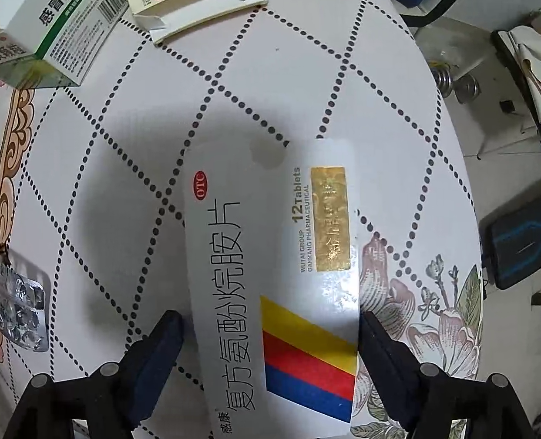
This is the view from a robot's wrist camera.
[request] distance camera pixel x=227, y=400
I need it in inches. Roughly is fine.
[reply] 3 inches
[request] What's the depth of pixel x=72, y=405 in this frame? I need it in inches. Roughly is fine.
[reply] 2 inches
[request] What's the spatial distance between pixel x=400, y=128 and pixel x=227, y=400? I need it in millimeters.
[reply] 130 millimeters
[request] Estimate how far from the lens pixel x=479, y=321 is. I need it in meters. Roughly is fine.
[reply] 0.10 meters
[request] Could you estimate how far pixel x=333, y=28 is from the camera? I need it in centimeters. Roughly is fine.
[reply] 10 centimeters
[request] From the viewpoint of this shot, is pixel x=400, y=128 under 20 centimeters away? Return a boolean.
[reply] true
